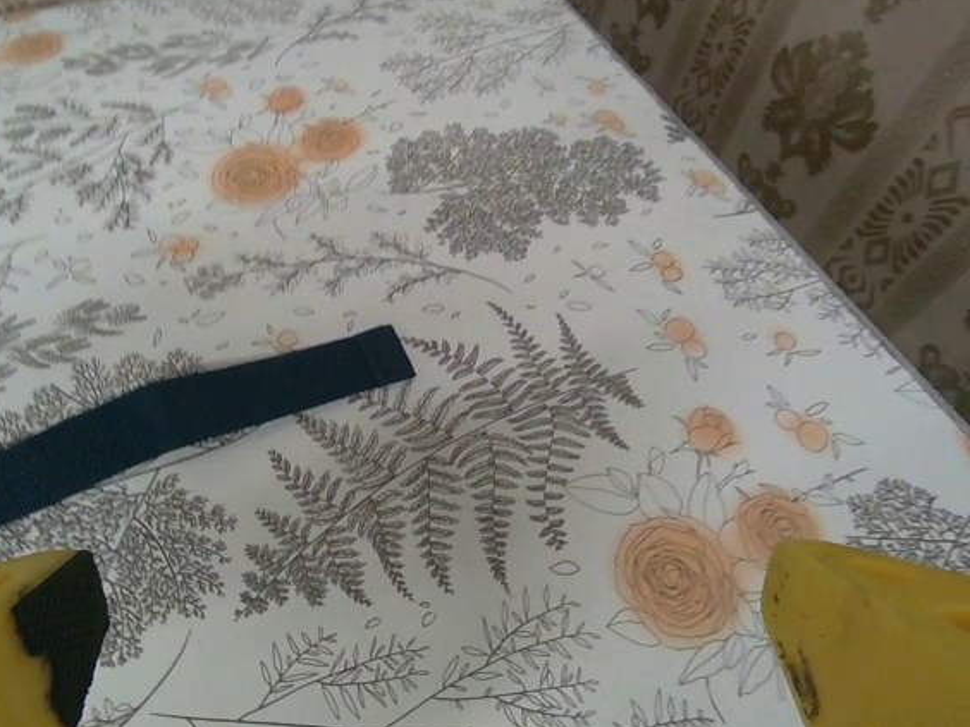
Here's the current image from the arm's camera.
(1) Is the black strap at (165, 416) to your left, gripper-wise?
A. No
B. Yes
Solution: B
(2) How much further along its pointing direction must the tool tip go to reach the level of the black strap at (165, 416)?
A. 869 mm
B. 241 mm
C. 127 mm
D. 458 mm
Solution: C
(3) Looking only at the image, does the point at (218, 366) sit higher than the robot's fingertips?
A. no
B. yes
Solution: B
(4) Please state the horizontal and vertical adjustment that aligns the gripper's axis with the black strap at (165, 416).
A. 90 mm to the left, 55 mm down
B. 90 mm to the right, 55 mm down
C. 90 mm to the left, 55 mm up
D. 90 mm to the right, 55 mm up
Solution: A
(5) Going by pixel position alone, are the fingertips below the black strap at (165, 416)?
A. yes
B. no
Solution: A
